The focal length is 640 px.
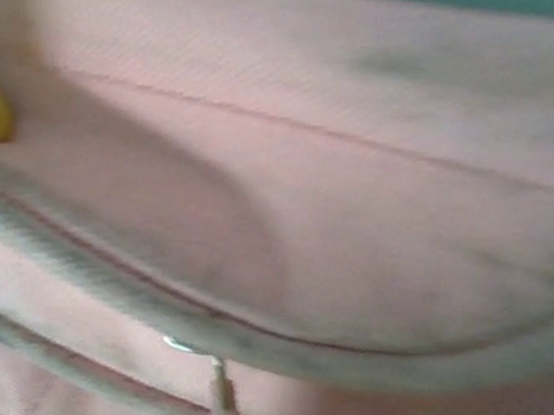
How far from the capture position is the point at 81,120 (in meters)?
0.098

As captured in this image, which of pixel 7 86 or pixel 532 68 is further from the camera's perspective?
pixel 7 86

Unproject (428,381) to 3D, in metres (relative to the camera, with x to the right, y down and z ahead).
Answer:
(0.019, 0.023, 0.082)

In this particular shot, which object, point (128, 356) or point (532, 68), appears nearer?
point (532, 68)

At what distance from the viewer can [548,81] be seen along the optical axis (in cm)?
7.3

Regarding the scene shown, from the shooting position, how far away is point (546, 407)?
8.8 cm

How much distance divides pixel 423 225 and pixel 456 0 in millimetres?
26

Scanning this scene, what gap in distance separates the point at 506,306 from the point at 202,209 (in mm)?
42

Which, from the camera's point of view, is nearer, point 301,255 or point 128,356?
point 301,255

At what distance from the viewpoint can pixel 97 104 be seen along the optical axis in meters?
0.098

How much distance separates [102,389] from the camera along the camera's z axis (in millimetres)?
123

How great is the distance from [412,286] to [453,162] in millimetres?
16

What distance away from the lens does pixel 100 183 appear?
9.2 centimetres

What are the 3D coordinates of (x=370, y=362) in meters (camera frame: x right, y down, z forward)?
(0.012, 0.020, 0.083)

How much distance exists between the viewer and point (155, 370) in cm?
11.7

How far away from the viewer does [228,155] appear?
0.299ft

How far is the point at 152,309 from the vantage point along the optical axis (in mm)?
83

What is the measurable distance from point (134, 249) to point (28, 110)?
0.032 m

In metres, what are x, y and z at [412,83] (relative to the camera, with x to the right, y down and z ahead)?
(0.016, -0.014, 0.078)
